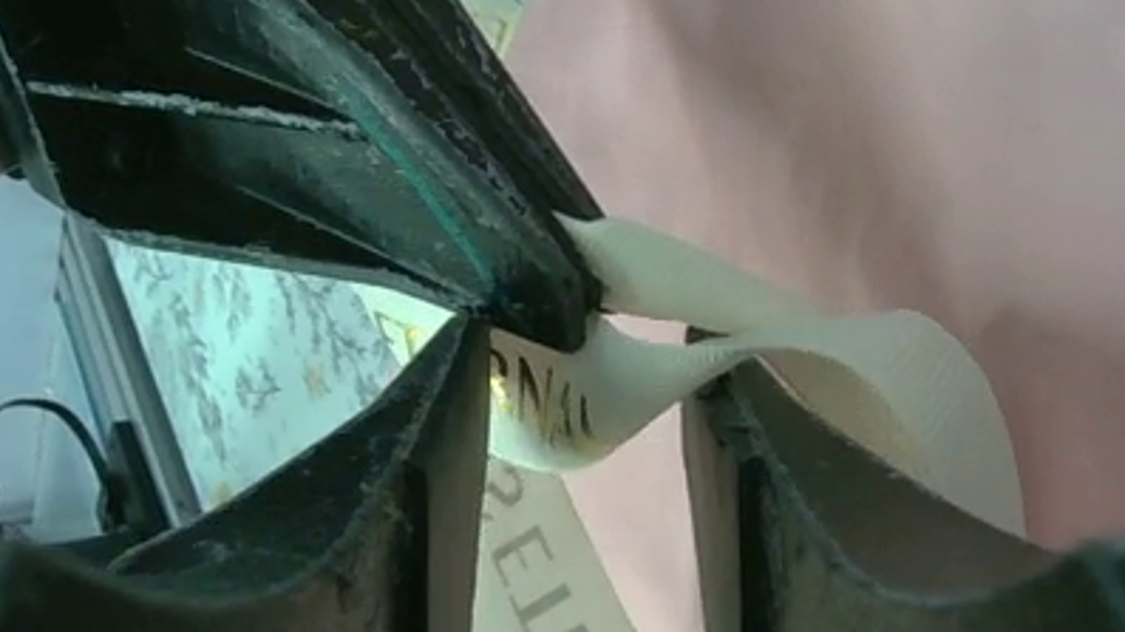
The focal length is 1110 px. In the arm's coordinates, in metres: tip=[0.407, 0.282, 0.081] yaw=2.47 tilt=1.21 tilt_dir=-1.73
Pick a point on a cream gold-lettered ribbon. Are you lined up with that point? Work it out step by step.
Cream gold-lettered ribbon: pixel (556, 398)
Where the gripper would land if it went straight down: (900, 326)
Gap right in the image ≈ 0.007 m (measured in the arm's xy plane; from this camera angle, the point appears left of the landing spot)
Gap up in the image ≈ -0.006 m
Image right, in the arm's axes = (cos(yaw), sin(yaw)) = (cos(2.47), sin(2.47)) = (-0.783, 0.622)
Image up, in the arm's axes = (-sin(yaw), cos(yaw)) = (-0.622, -0.783)
Move = gap right · image right + gap up · image up = 0.007 · (-0.783, 0.622) + (-0.006) · (-0.622, -0.783) = (-0.002, 0.009) m
Target = tip + move = (0.407, 0.282) + (-0.002, 0.009) = (0.405, 0.291) m
Length of the move = √((-0.002)² + 0.009²) = 0.009 m
Lined up (within 0.02 m)? 0.009 < 0.02, so yes
